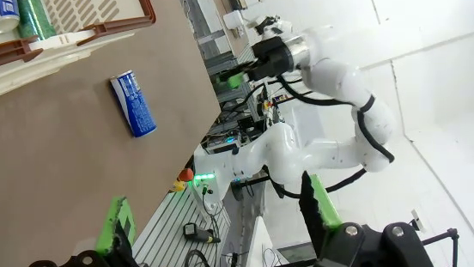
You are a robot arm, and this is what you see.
Before I do anything, I need to know how wide the loose blue can at pixel (133, 102) is. (Unit: cm) Leave out the unit. 5.3
Between the loose blue can at pixel (133, 102) and the green can at pixel (35, 10), how far is it? (Unit: cm) Leave out the unit. 27.5
Tell me the distance from the viewpoint to the loose blue can at pixel (133, 102). (Unit: cm) Leave out the unit. 61.5
Where along the depth axis is the green can at pixel (35, 10), counting from the camera? (Unit: cm) Leave out the unit. 39.9
